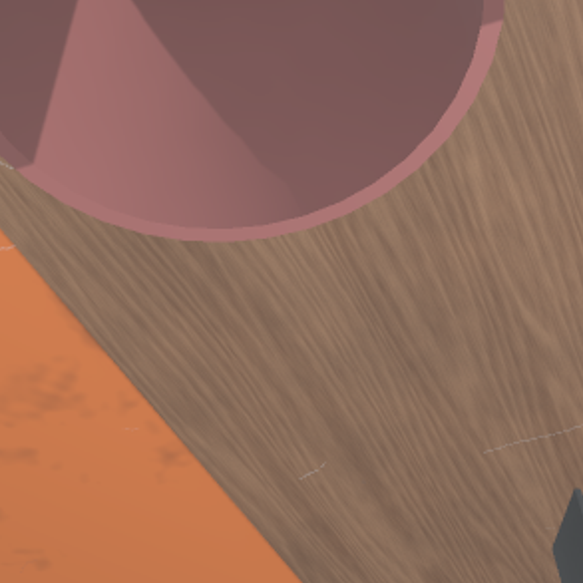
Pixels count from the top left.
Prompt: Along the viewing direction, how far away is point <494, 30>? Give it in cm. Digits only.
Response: 15.5

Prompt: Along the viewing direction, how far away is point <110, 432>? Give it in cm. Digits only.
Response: 37.1

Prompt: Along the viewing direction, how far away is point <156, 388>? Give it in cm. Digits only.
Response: 35.3

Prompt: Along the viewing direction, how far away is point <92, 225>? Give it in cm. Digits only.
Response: 30.1

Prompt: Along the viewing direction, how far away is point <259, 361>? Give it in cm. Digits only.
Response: 34.5

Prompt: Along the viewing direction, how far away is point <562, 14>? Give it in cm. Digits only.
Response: 26.1

